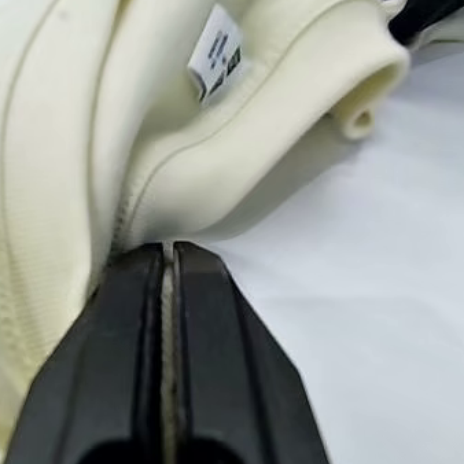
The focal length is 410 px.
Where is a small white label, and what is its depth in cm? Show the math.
Pixel: (216, 61)
Opposite edges: (199, 98), (234, 21)
Size in the image = √((234 - 199)² + (98 - 21)²) = 85 px
Actual size ≈ 2.1 cm
Depth = focal length × actual size / size in the image = 410 × 2.1 / 85 = 10.1 cm
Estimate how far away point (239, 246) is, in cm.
11.0
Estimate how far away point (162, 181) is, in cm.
8.9
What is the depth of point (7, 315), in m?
0.08
